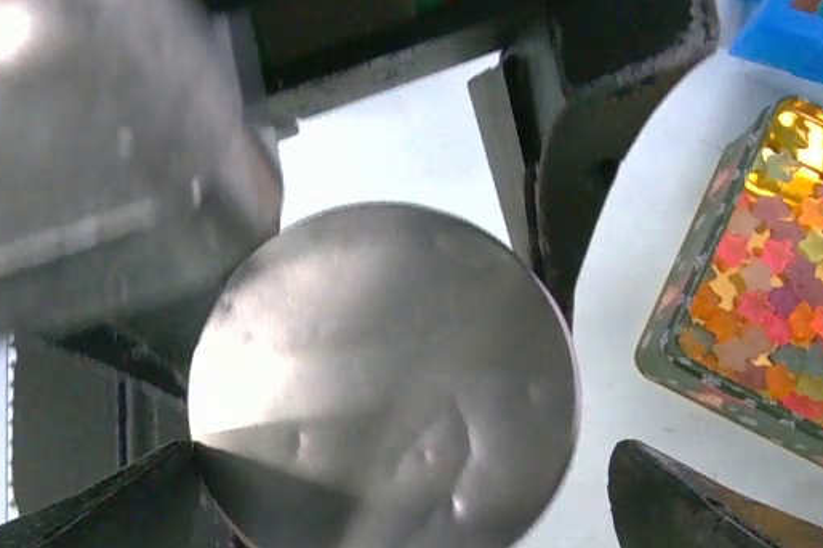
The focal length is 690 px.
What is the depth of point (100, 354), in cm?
14.1
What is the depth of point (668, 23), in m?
0.083
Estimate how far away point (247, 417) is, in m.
0.145
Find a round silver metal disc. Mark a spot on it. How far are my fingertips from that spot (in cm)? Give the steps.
Where the fingertips would meet: pixel (401, 454), depth ≈ 14.9 cm
Round silver metal disc: pixel (381, 390), depth ≈ 14.2 cm
Forward = object depth − fingertip depth = 14.2 − 14.9 = -0.7 cm
Right of the fingertips ≈ -0.4 cm
Down from the fingertips ≈ -1.4 cm
Total distance = √(forward² + right² + down²) = √((-0.7)² + (-0.4)² + (-1.4)²) = 1.6 cm
